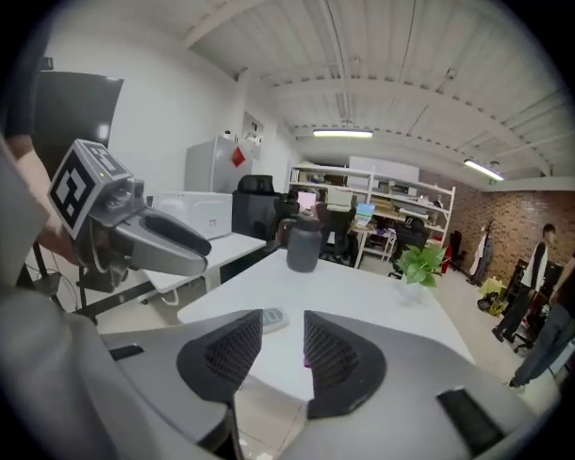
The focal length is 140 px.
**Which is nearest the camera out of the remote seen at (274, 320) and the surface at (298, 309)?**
the remote seen at (274, 320)

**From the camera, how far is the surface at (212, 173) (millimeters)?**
1088 millimeters

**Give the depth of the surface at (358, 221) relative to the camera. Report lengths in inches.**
92.1 inches

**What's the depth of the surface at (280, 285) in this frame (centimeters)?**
46.2 centimeters

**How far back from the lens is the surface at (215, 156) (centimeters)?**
105.7 centimeters

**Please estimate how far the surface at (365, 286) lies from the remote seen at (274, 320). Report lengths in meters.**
0.402 meters

